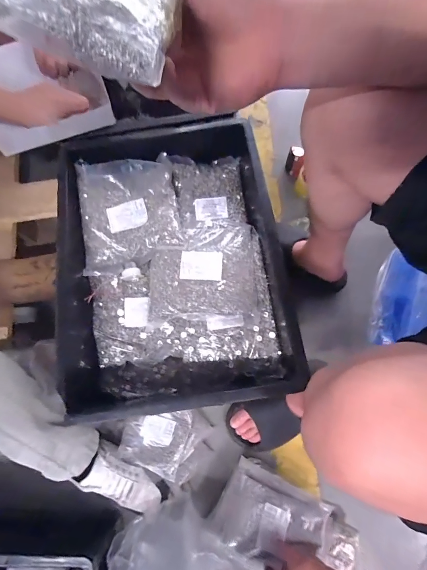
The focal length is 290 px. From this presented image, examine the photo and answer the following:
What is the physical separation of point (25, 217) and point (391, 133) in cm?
72.6

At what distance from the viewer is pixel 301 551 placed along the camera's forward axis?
0.512 metres

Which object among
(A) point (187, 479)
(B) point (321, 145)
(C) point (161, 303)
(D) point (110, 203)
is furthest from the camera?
(A) point (187, 479)

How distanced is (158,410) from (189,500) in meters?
0.351

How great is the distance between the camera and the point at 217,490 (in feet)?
2.027

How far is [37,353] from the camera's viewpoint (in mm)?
511

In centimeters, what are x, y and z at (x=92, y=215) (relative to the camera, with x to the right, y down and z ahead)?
(-21.8, -12.6, 51.8)

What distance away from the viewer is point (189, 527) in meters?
0.569

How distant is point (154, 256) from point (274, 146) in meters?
0.537

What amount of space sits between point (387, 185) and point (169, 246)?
1.066 feet

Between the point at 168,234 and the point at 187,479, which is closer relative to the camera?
the point at 168,234

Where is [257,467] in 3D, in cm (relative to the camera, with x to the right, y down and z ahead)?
(8.8, 37.2, 58.7)

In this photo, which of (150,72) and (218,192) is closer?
(150,72)

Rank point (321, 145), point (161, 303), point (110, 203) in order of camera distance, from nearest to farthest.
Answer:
point (321, 145) < point (161, 303) < point (110, 203)

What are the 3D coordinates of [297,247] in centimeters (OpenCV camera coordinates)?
(19.6, -8.7, 68.5)

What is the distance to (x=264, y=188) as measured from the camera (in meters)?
0.493

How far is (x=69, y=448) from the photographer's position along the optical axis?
0.507m

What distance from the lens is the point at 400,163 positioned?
1.065 ft

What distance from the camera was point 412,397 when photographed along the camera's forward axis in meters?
0.227

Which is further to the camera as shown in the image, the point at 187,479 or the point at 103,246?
the point at 187,479

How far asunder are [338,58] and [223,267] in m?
0.308

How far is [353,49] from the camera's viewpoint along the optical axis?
0.232 meters

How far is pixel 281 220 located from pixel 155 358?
0.525 metres
